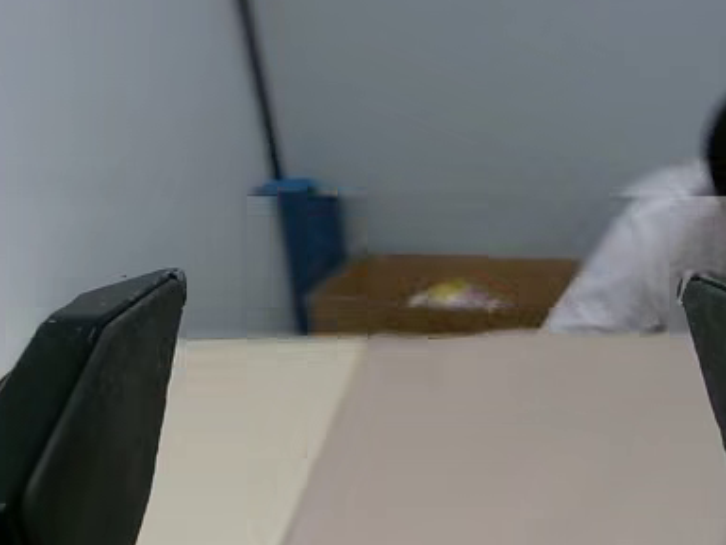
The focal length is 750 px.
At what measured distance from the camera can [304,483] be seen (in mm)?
573

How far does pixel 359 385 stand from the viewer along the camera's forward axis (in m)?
0.694

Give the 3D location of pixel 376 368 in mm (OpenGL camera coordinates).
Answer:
(12, -92, -719)

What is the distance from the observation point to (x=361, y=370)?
719 mm

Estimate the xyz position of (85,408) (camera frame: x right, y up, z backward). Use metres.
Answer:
(-0.026, -0.013, -0.069)

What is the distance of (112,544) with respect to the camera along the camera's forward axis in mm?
76

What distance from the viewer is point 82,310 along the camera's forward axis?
8.0 cm

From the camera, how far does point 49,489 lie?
6.3 cm

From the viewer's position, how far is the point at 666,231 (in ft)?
3.100

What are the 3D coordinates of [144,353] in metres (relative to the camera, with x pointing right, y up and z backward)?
(-0.025, -0.009, -0.086)

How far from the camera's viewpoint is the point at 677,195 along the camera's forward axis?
95.1cm

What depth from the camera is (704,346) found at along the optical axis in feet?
0.320
